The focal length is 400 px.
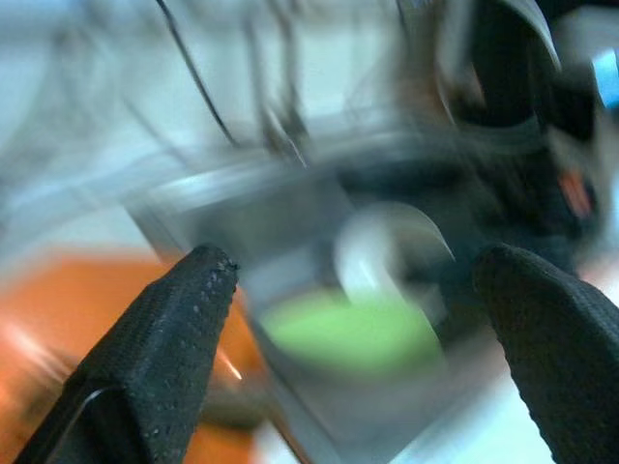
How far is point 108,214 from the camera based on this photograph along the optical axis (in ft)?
1.505

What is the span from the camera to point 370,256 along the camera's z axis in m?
0.605

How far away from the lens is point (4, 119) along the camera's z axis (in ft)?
1.395

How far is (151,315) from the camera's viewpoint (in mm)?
69

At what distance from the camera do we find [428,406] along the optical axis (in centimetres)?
26.0

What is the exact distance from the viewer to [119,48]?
462 mm

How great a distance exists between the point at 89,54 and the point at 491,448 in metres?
0.539

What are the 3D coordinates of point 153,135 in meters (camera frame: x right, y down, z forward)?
(-0.220, -0.138, 0.539)

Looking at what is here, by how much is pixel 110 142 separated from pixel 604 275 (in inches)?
22.83

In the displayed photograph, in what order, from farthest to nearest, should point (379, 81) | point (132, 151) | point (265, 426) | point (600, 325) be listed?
point (379, 81)
point (132, 151)
point (265, 426)
point (600, 325)

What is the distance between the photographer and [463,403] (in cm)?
26.4

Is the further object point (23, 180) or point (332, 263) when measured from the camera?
point (332, 263)

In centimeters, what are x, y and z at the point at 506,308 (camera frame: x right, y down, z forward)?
(4.4, 1.6, 8.9)

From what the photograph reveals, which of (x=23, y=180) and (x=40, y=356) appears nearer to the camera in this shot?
(x=40, y=356)

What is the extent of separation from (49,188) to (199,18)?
0.929ft

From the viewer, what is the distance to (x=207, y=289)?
0.085 metres

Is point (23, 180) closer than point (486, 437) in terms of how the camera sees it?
No

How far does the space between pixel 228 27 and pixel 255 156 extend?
177mm

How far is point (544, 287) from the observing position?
78 millimetres

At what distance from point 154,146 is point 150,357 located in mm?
539

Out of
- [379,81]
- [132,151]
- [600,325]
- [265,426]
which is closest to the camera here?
[600,325]

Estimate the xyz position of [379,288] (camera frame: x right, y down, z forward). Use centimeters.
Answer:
(9.3, 7.3, 55.0)
